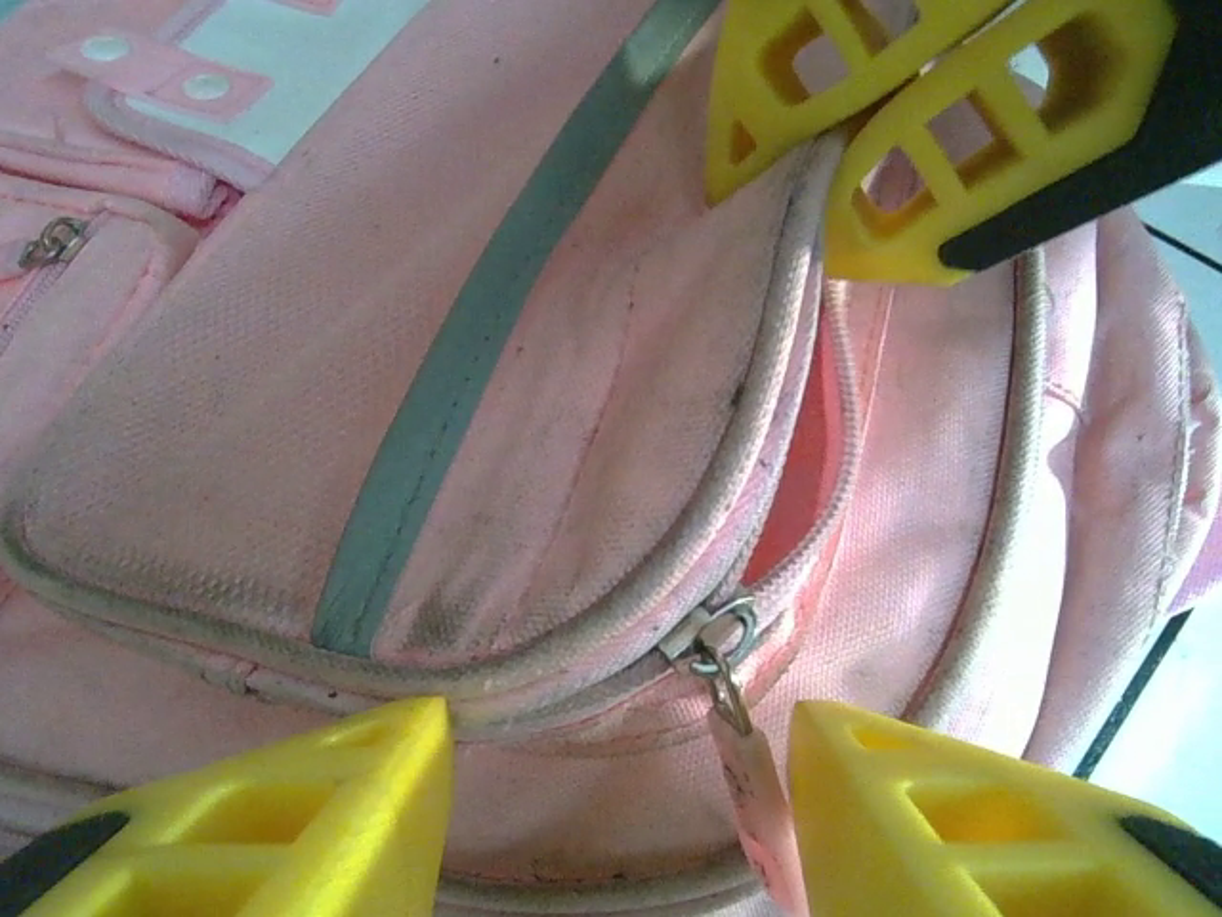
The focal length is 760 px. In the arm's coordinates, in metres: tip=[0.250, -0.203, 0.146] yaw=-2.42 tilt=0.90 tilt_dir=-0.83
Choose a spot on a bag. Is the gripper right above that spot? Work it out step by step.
Bag: pixel (482, 421)
Going straight down, the gripper lands at: (620, 748)
Gap right in the picture ≈ -0.021 m
Gap up in the picture ≈ 0.045 m
Picture right, in the arm's axes = (cos(yaw), sin(yaw)) = (cos(-2.42), sin(-2.42)) = (-0.751, -0.661)
Picture up, in the arm's axes = (-sin(yaw), cos(yaw)) = (0.661, -0.751)
Move = gap right · picture right + gap up · picture up = -0.021 · (-0.751, -0.661) + 0.045 · (0.661, -0.751) = (0.046, -0.020) m
New position = tip + move = (0.250, -0.203) + (0.046, -0.020) = (0.296, -0.223) m
Distance to move = √(0.046² + (-0.020)²) = 0.050 m
Lined up (within 0.02 m)? 0.050 ≥ 0.02, so no
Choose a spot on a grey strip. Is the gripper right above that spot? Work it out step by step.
Grey strip: pixel (417, 449)
Going straight down, the gripper lands at: (620, 748)
Gap right in the picture ≈ -0.029 m
Gap up in the picture ≈ 0.039 m
Picture right, in the arm's axes = (cos(yaw), sin(yaw)) = (cos(-2.42), sin(-2.42)) = (-0.751, -0.661)
Picture up, in the arm's axes = (-sin(yaw), cos(yaw)) = (0.661, -0.751)
Move = gap right · picture right + gap up · picture up = -0.029 · (-0.751, -0.661) + 0.039 · (0.661, -0.751) = (0.048, -0.010) m
New position = tip + move = (0.250, -0.203) + (0.048, -0.010) = (0.298, -0.213) m
Distance to move = √(0.048² + (-0.010)²) = 0.049 m
Lined up (within 0.02 m)? 0.049 ≥ 0.02, so no
